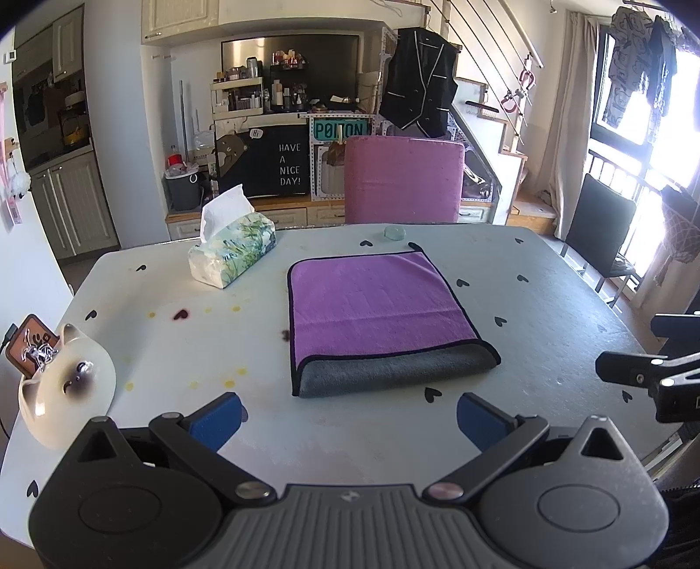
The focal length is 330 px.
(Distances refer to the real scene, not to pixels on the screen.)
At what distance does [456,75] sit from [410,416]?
2.120m

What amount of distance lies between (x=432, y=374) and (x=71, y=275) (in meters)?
2.678

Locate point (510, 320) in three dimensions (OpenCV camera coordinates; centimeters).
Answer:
(29.2, 0.3, 53.7)

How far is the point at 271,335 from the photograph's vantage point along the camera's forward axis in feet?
1.605

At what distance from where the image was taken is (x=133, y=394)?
15.20 inches

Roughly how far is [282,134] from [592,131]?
2.578m

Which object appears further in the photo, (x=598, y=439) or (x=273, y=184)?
(x=273, y=184)

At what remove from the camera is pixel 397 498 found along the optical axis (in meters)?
0.059

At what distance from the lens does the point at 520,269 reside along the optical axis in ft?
2.184

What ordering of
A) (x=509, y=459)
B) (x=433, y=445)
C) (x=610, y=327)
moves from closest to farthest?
(x=509, y=459) < (x=433, y=445) < (x=610, y=327)

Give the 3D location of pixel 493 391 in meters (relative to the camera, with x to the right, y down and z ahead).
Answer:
(0.207, 0.104, 0.424)

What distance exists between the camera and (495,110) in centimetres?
172.3

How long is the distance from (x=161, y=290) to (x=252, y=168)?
1.652 meters

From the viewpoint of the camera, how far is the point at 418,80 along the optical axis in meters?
1.521

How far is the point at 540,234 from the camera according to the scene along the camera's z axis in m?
2.496

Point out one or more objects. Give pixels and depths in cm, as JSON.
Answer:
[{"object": "pale counter", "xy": [547, 280], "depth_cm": 64.1}, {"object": "grey underside", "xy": [393, 370], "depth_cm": 42.9}, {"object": "floral tissue pack", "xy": [234, 252], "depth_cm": 55.6}]

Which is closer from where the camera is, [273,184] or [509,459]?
[509,459]

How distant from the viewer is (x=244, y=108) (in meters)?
1.646
